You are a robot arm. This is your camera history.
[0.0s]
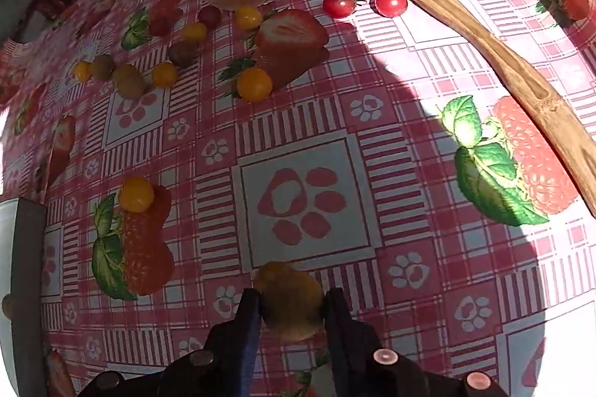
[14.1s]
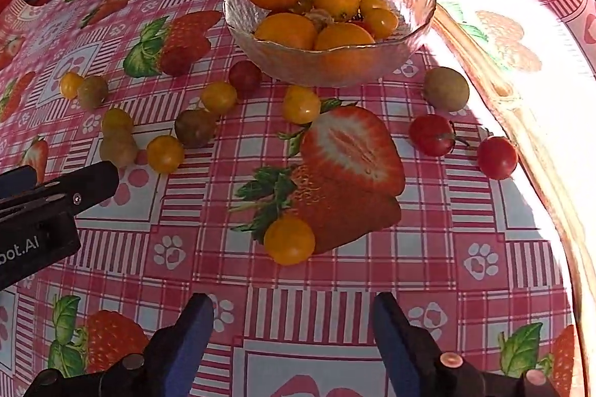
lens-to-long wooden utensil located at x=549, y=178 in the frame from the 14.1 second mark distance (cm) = 13
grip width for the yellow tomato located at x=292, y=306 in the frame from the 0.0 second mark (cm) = 2
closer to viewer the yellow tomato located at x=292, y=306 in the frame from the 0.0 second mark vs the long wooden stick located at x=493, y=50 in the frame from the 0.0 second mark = yellow tomato
